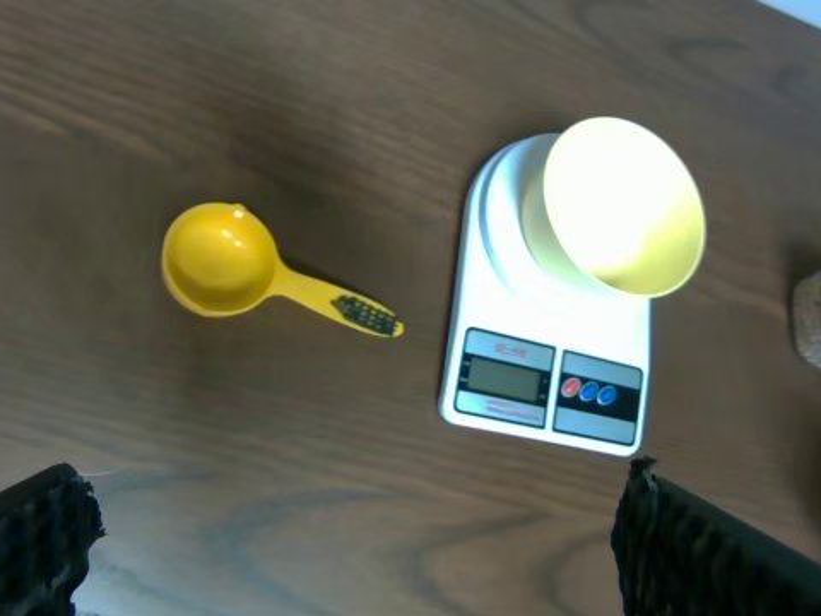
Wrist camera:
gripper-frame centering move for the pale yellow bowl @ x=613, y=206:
18 cm right, 3 cm down
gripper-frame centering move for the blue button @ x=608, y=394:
17 cm right, 15 cm down
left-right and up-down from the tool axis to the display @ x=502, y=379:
9 cm right, 13 cm down
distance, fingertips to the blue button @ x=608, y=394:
33 cm
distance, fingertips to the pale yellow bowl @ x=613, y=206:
35 cm
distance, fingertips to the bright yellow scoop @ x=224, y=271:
24 cm
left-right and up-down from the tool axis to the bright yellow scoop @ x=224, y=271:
8 cm left, 5 cm down
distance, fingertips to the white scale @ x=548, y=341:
31 cm
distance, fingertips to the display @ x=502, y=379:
28 cm
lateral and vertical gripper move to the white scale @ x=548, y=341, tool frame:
13 cm right, 11 cm down
